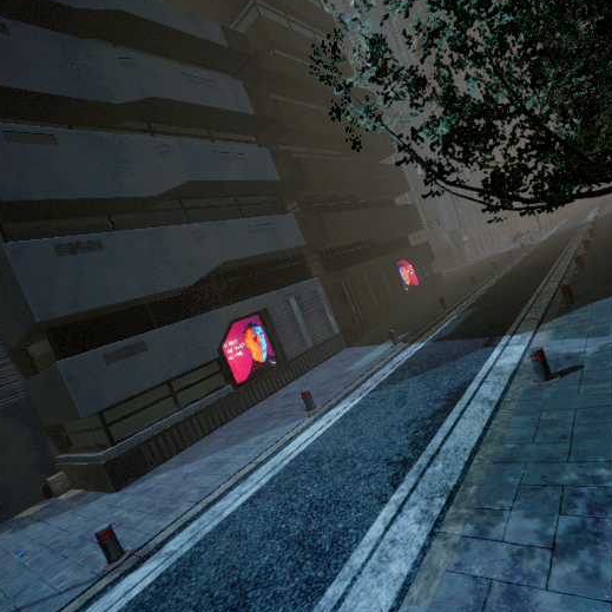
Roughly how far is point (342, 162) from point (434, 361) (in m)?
16.0

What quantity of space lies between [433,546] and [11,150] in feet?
40.8

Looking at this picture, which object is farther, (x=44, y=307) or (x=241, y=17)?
(x=241, y=17)

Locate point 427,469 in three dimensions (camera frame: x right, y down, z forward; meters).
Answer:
(1.65, 2.22, 4.89)

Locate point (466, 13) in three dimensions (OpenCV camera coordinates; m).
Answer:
(0.95, -1.72, 2.24)

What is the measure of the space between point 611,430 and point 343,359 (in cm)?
1094

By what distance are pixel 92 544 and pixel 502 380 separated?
8.09 metres

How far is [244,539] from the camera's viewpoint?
508 cm

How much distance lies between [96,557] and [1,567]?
2.94m

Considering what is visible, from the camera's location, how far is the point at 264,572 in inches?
166

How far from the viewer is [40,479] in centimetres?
1176

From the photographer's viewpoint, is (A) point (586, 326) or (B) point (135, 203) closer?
(A) point (586, 326)

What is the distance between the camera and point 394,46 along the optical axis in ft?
135

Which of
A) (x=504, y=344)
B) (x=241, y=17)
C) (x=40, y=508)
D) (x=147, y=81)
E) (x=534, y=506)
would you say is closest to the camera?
(x=534, y=506)

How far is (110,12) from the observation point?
13.5 meters

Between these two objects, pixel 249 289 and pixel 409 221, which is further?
pixel 409 221

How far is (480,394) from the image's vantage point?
6529 mm

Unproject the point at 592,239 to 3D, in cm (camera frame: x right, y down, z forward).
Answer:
(1600, -365, 2011)

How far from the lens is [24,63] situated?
35.9 feet

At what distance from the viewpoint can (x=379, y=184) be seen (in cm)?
2482

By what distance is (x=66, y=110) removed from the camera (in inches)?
474

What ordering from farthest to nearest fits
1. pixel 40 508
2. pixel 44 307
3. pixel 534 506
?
pixel 40 508 > pixel 44 307 > pixel 534 506

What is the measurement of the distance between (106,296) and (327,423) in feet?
22.7
